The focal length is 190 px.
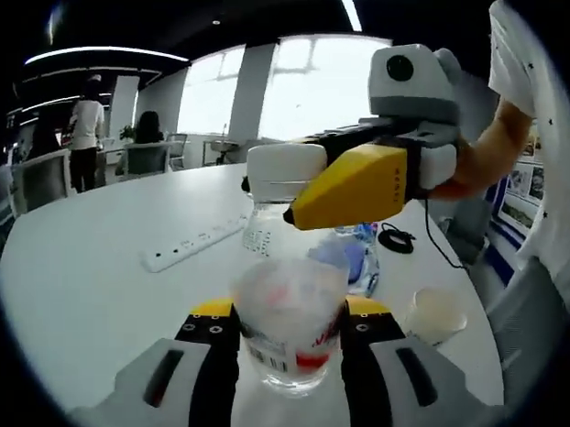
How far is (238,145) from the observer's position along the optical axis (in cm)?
284.6

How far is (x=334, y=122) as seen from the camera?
7.448ft

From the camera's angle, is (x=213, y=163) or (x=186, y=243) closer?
(x=186, y=243)

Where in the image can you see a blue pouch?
(345, 256)

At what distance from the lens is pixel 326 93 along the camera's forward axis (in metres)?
2.195

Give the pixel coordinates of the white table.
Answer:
(73, 269)

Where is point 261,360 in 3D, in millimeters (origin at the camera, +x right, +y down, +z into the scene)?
(-15, 91, 93)

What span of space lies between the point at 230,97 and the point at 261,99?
2.467 feet

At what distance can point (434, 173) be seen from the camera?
73 millimetres

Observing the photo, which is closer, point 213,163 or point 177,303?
point 177,303

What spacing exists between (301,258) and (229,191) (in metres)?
0.601

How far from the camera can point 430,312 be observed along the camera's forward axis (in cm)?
13.4

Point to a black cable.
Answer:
(399,237)

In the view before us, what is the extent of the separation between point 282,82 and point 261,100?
43.4 cm

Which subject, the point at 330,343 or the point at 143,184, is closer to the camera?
the point at 330,343

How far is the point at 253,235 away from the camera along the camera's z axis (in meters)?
0.083

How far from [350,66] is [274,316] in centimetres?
285.1

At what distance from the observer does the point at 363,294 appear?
9.83 inches

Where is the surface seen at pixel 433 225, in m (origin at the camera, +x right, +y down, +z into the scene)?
(0.638, 0.054, 0.649)

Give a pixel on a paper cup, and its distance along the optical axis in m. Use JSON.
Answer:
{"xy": [433, 312], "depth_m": 0.132}

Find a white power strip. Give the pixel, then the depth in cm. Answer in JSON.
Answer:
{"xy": [193, 244], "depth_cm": 32.5}

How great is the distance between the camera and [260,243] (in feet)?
0.262
